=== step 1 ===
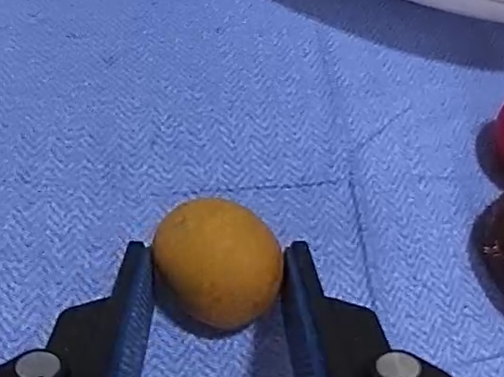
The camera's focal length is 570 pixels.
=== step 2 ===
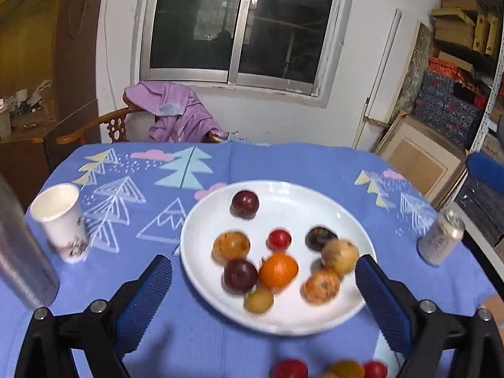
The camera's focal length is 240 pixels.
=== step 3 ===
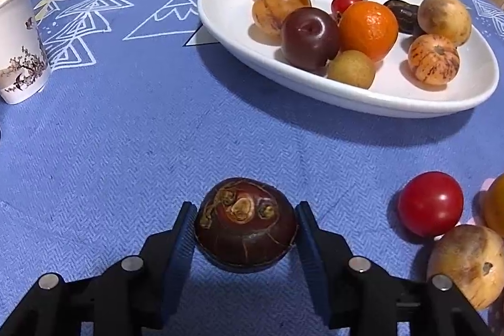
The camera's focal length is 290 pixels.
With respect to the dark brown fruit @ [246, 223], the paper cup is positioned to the left in the frame.
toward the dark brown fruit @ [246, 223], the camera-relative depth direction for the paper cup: closer
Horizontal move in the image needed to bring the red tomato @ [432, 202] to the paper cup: left.
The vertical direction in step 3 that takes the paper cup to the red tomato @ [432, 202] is down.
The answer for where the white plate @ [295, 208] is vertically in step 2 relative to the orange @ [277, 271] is up.
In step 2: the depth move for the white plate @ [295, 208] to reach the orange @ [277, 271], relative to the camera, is closer
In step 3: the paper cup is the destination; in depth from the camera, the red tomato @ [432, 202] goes farther
